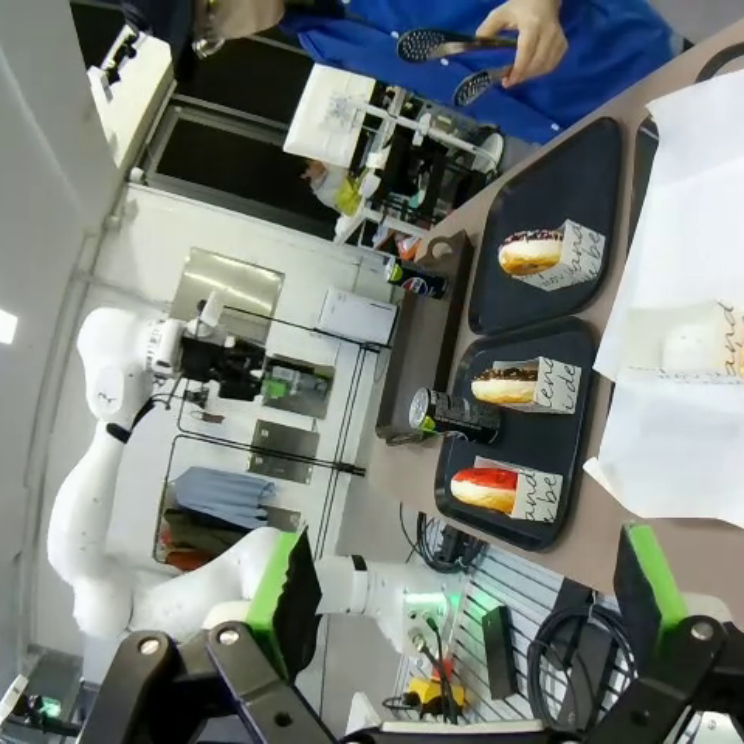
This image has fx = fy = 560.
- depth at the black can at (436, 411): 69 cm.
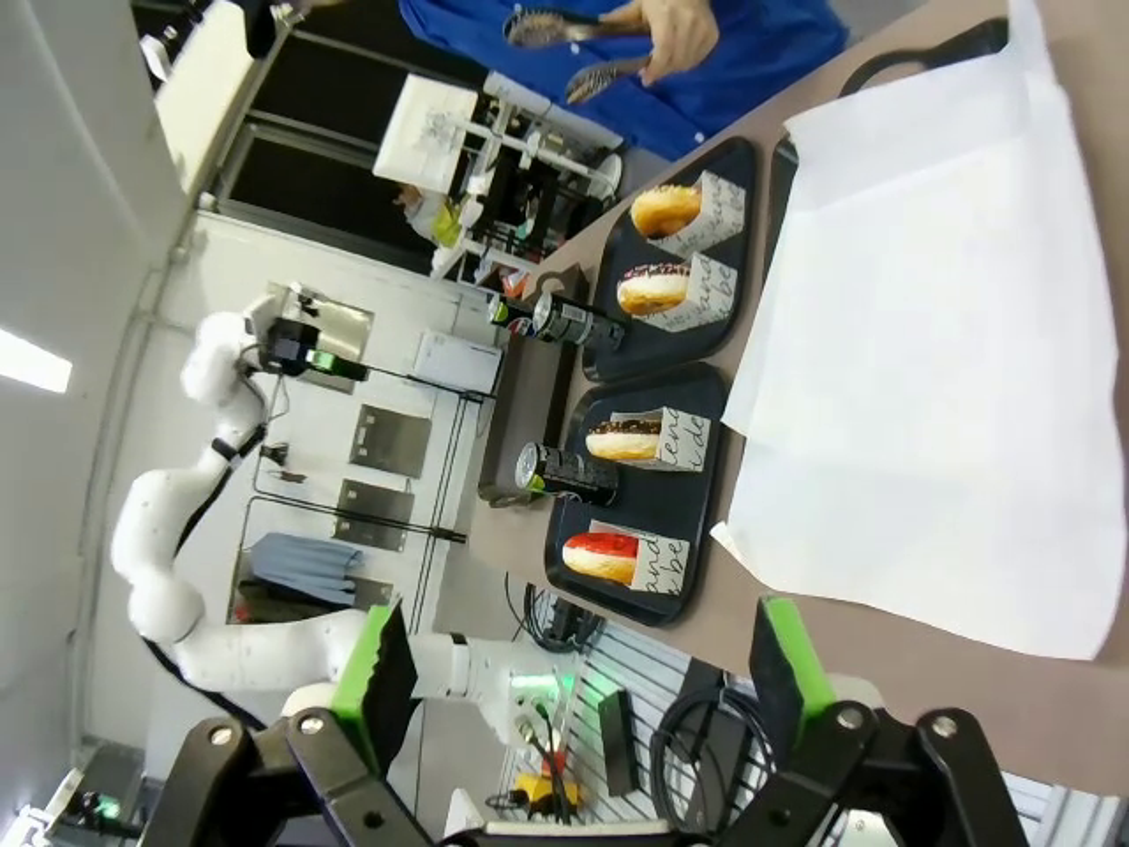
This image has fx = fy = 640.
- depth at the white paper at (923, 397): 37 cm.
